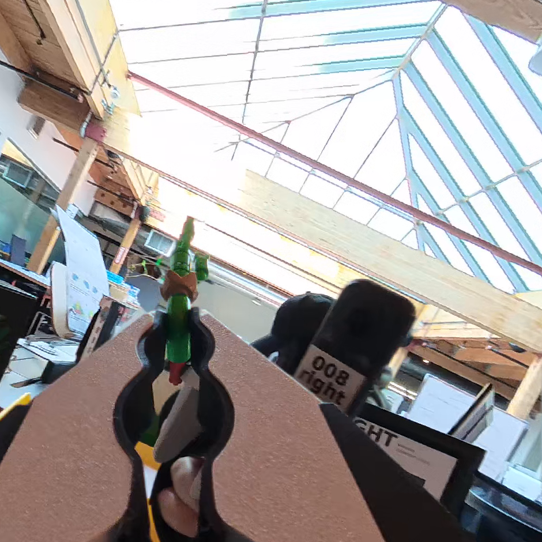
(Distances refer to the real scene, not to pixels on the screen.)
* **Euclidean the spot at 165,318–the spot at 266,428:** 61 millimetres
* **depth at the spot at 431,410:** 3704 millimetres
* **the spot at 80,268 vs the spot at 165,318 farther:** the spot at 80,268
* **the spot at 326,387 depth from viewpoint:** 289 millimetres
